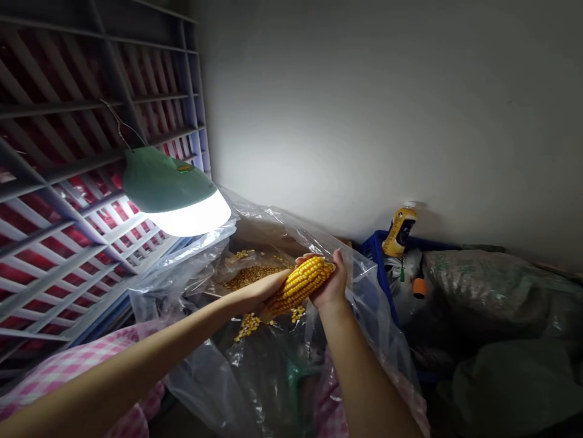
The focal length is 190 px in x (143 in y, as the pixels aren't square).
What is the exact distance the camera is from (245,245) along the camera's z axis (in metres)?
0.758

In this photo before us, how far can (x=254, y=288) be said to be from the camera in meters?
0.284

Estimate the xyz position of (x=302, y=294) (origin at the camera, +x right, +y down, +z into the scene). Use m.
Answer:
(0.017, 0.150, 0.284)

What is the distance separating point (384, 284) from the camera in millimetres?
448

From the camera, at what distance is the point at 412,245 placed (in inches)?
25.07

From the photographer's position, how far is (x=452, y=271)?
1.539 feet

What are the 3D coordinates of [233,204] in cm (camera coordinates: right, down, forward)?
(-17.6, -6.1, 62.2)

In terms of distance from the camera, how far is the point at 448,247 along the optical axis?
2.023 ft

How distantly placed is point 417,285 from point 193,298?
54.7cm

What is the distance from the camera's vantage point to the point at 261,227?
64.3cm

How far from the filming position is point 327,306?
0.883 feet

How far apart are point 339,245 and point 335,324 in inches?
10.62

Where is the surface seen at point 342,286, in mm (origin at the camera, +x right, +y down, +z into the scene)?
(77, 136, 281)

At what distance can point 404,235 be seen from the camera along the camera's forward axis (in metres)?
0.519

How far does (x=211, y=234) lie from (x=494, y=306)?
0.630 meters
